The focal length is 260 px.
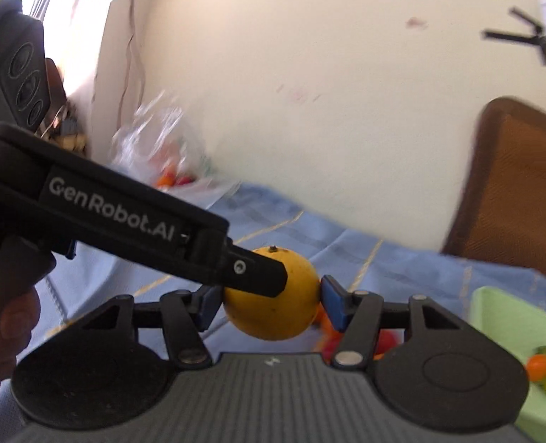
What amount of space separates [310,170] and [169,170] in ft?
0.824

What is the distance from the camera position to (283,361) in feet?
0.183

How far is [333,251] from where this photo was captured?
0.365 meters

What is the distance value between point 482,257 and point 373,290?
22.9cm

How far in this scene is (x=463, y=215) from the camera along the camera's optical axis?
0.334m

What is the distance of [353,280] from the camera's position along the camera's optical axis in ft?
0.983

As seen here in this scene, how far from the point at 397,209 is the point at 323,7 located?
396 mm

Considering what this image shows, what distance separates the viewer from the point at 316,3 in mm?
367

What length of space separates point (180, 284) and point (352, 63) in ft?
1.389

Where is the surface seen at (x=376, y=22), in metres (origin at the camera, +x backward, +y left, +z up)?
(-0.330, -0.178, 0.339)

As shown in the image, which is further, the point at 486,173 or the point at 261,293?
the point at 486,173

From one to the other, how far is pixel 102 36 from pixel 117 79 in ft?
0.517

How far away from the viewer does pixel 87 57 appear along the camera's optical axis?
543mm

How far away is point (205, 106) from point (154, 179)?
25.5cm

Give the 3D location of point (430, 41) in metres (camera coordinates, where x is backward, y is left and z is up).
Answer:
(-0.295, -0.256, 0.289)

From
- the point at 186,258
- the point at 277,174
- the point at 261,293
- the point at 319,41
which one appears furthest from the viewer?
the point at 277,174

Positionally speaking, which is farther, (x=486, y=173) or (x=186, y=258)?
(x=486, y=173)

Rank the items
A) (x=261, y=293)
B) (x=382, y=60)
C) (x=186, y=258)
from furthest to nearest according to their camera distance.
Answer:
(x=382, y=60) > (x=261, y=293) > (x=186, y=258)

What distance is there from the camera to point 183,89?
1.941ft

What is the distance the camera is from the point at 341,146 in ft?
1.429

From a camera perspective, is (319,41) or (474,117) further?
(319,41)

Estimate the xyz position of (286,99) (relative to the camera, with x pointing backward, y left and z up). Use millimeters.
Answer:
(-464, -26, 231)

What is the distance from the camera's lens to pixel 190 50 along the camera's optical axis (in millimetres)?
547
